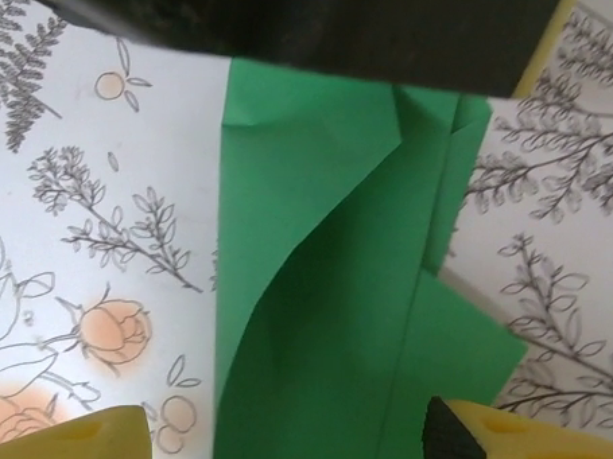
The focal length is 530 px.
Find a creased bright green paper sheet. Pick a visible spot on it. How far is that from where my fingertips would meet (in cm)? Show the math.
Where the fingertips would meet: at (290, 427), depth ≈ 9.3 cm
Creased bright green paper sheet: at (344, 172), depth ≈ 11.5 cm
Forward = object depth - fingertip depth = 11.5 - 9.3 = 2.2 cm
Right of the fingertips ≈ 1.2 cm
Down from the fingertips ≈ -4.7 cm
Distance = √(forward² + right² + down²) = √(2.2² + 1.2² + (-4.7)²) = 5.3 cm
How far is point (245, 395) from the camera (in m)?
0.117
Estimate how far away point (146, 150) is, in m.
0.137
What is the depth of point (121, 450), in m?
0.078
